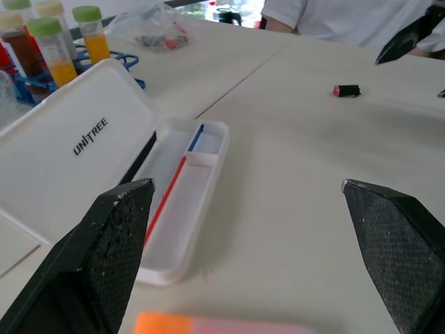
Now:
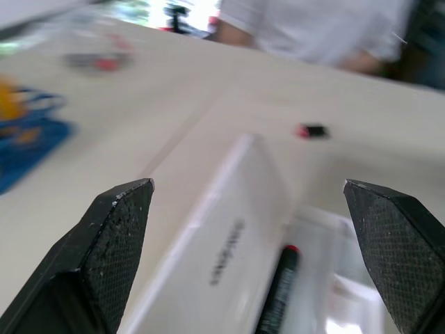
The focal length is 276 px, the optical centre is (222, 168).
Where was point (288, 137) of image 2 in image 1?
[324, 95]
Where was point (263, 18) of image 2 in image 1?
[306, 12]
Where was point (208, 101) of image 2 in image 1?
[255, 70]
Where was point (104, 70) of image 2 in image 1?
[168, 48]
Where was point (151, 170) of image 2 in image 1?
[207, 112]
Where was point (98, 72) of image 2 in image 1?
[163, 49]
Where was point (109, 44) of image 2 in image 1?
[172, 28]
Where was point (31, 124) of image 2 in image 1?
hidden
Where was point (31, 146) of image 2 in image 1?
hidden
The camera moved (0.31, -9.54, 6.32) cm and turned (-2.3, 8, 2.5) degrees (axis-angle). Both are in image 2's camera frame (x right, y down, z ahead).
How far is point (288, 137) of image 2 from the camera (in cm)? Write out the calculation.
Same point in image 1: (324, 95)
Lens distortion: small
Corrected for the turn = (324, 95) rotated by (2.3, -8, -2.5) degrees = (280, 83)
Parallax in y = 83 − 137 = -54 px
Pixels from centre = 83 − 168 = -85 px
Depth = (focal length × move down − pixels from centre × move ahead) ÷ parallax = (276 × (-9.54) − (-85) × 6.32) ÷ (-54) = (-2633.04 − (-537.2)) ÷ (-54) = -2095.84 ÷ (-54) = 38.8 cm
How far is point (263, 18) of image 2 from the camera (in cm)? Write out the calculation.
Same point in image 1: (306, 12)
Lens distortion: small
Corrected for the turn = (306, 12) rotated by (2.3, -8, -2.5) degrees = (260, -1)
Parallax in y = -1 − 18 = -19 px
Pixels from centre = -1 − 168 = -169 px
Depth = (focal length × move down − pixels from centre × move ahead) ÷ parallax = (276 × (-9.54) − (-169) × 6.32) ÷ (-19) = (-2633.04 − (-1068.08)) ÷ (-19) = -1564.96 ÷ (-19) = 82.4 cm
